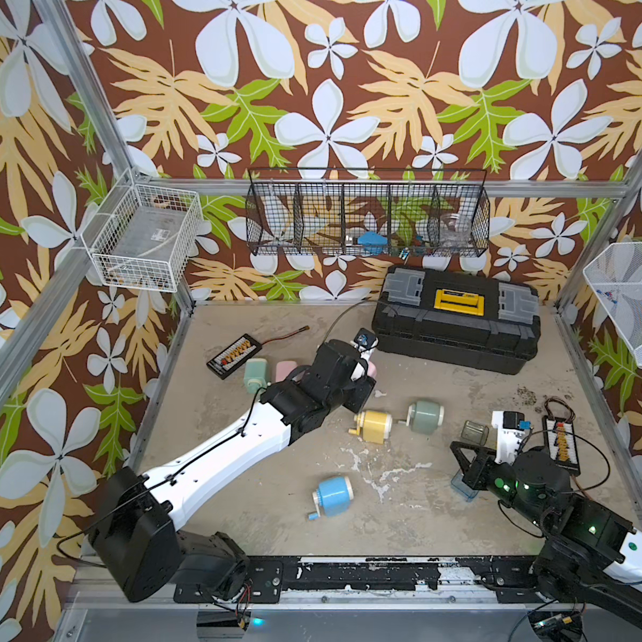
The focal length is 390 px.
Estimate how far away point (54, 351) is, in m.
0.71
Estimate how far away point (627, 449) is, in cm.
97.5
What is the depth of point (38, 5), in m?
0.68
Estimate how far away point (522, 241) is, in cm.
109.5
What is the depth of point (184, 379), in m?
1.06
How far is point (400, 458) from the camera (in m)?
0.92
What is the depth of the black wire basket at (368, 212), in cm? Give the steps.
Real size ≈ 20.8 cm
Edges: (367, 255), (368, 169)
Size in pixels = sqrt((368 - 367)^2 + (255 - 169)^2) = 86 px
Distance from the camera = focal length * real size / size in pixels = 390 * 20.8 / 86 = 94.3 cm
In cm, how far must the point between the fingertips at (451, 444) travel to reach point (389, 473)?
20.1
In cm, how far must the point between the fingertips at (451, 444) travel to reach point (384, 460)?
20.9
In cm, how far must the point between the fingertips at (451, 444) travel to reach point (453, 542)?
22.2
